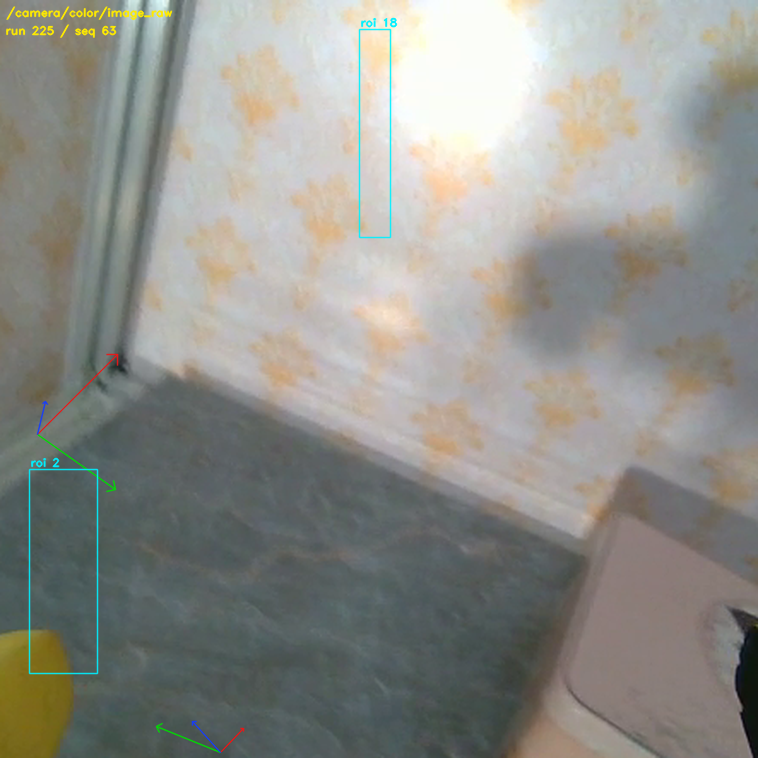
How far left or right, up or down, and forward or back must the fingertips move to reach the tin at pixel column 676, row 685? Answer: right: 124 millimetres, then down: 170 millimetres, then forward: 151 millimetres
